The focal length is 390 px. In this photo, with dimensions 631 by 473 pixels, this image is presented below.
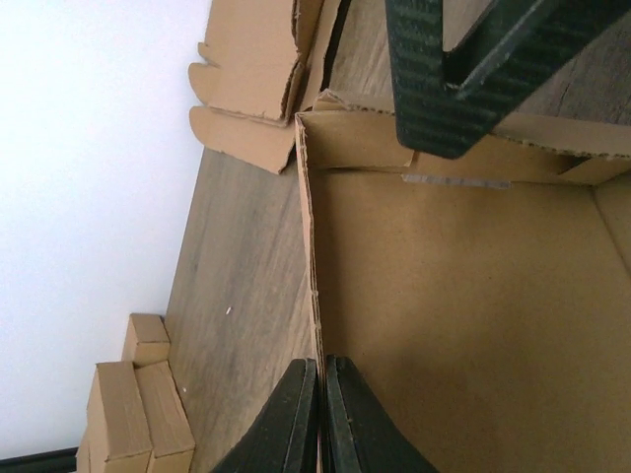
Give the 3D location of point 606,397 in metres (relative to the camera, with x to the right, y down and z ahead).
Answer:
(0.081, 0.045, 0.108)

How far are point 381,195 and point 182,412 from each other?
0.53 metres

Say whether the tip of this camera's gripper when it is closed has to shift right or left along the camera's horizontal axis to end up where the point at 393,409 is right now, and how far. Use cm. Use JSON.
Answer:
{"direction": "right", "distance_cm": 1.9}

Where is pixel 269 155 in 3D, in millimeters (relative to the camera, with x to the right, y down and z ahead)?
(-54, -91, 417)

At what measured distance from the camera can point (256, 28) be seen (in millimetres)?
480

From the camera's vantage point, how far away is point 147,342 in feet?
2.02

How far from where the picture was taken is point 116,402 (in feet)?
1.72

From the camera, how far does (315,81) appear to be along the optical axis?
1.126 feet

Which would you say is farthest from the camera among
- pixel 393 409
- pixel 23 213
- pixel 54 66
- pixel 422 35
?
pixel 23 213

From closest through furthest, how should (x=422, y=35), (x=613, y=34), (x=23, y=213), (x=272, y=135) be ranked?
(x=422, y=35) < (x=613, y=34) < (x=272, y=135) < (x=23, y=213)

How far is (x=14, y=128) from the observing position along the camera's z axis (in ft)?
1.66

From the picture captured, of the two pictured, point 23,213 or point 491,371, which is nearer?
point 491,371

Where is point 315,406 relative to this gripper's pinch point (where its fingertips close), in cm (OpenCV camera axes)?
(-0.1, -0.3, -2.1)

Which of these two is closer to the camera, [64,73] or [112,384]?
[64,73]

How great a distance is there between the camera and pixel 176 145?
0.62m

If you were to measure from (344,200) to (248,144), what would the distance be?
367mm

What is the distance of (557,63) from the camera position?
0.223ft

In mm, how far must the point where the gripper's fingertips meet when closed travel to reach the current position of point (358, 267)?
36

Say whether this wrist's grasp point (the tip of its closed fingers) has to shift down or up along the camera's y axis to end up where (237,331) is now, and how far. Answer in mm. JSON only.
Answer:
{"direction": "down", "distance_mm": 70}

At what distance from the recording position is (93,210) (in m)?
0.59

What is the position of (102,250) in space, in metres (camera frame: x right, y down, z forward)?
(-0.349, 0.017, 0.616)

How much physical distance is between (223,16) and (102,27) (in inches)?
6.54

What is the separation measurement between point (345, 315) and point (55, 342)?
69.1 centimetres

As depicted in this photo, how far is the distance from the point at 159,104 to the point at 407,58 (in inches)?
23.92

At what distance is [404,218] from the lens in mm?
126

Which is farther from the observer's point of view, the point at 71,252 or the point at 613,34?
the point at 71,252

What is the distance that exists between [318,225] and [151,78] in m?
0.57
